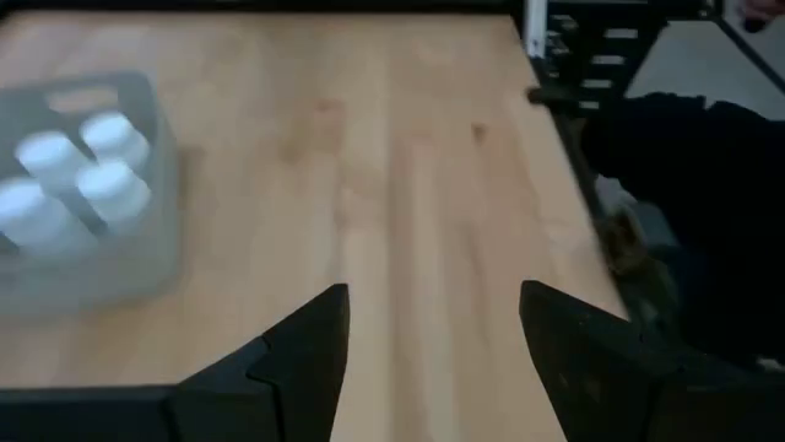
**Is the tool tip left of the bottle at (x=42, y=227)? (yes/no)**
No

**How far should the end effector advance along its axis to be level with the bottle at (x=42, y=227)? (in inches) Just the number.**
5.8

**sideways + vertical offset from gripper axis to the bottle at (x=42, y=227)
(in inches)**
9.6 to the left, then 1.4 down

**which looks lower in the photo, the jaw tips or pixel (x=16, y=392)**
Pixel (x=16, y=392)

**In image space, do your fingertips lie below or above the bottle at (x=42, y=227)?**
Below

